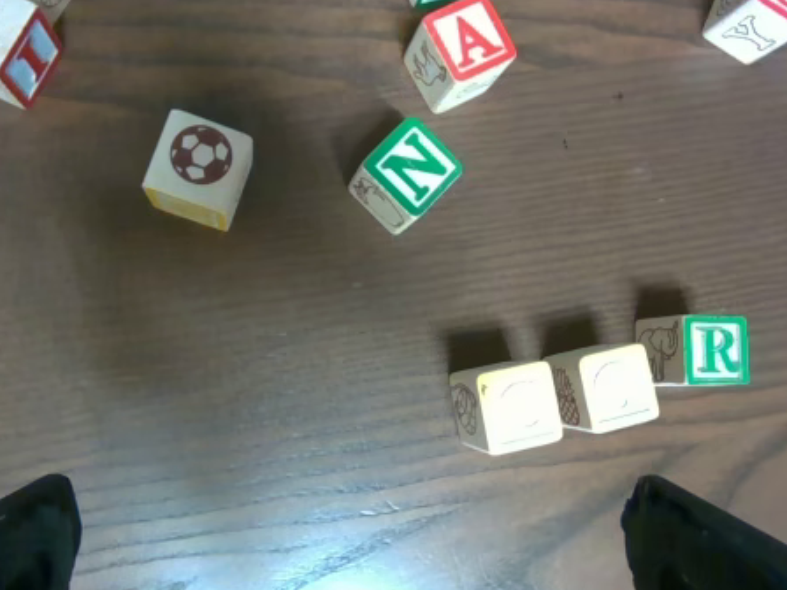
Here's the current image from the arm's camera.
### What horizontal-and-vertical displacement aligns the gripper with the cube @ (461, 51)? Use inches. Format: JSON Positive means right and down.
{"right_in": 1.7, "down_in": -2.5}

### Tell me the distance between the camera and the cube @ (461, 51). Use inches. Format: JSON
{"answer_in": 8.6}

